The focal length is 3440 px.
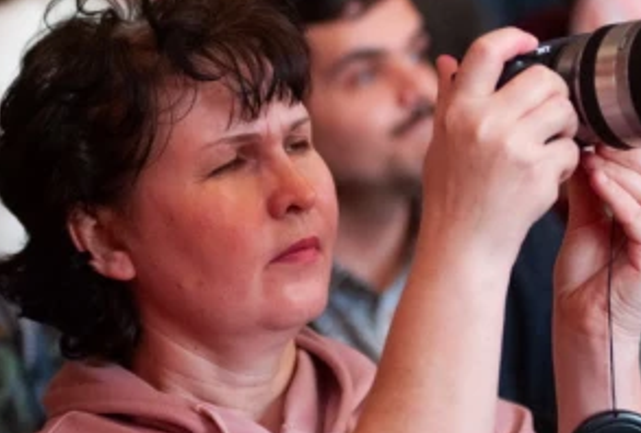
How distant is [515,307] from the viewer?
362 cm

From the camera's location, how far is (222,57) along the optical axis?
240 centimetres

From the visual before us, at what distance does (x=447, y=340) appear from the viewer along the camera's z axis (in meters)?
2.08

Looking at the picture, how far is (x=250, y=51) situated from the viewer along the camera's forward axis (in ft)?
7.91

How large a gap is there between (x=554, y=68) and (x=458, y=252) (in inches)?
5.8

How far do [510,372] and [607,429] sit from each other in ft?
4.20

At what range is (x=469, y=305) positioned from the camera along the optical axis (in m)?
2.09

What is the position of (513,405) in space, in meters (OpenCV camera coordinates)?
(0.15, 0.15, 2.70)

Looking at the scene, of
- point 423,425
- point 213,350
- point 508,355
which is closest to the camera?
point 423,425

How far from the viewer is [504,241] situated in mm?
2090

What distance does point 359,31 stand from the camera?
3860 millimetres

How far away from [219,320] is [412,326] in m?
0.32

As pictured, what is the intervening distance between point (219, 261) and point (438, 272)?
306mm

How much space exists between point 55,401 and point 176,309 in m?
0.13

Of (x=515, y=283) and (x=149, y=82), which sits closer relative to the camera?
(x=149, y=82)

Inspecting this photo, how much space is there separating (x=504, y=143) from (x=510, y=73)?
0.08 meters

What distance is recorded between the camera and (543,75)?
6.90ft

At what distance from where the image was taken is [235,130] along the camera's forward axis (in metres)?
2.37

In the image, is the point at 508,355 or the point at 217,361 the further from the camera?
the point at 508,355

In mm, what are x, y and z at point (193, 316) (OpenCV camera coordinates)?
(-89, 70, 2408)

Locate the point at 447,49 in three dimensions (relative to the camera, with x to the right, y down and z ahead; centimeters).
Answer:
(16, -21, 429)

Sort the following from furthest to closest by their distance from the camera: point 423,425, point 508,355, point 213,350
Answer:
point 508,355
point 213,350
point 423,425

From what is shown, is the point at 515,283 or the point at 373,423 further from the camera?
the point at 515,283
